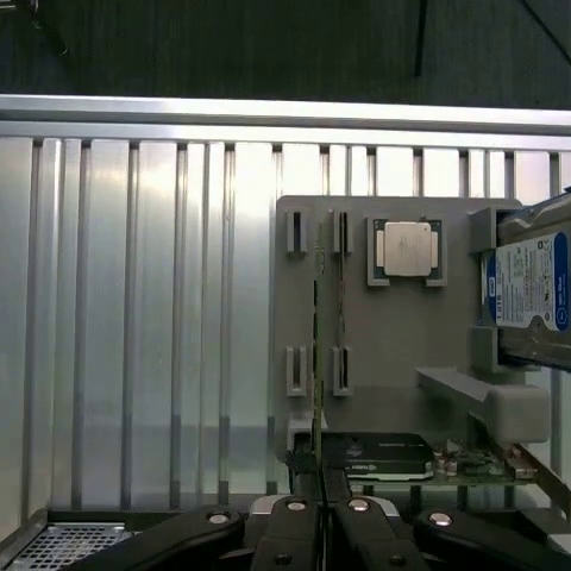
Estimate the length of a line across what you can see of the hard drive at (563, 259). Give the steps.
Actual size ≈ 10.3 cm
Opposite edges: (562, 195), (566, 368)
Size in the image = √((566 - 562)² + (368 - 195)²) = 173 px
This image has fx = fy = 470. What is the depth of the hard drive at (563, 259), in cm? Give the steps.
Distance from the camera = focal length × actual size / size in the image = 470 × 10.3 / 173 = 28.0 cm
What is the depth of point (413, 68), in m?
1.27
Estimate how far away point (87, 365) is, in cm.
38.0
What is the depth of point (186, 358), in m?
0.38
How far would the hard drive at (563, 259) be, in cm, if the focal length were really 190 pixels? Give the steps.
Distance from the camera = focal length × actual size / size in the image = 190 × 10.3 / 173 = 11.3 cm
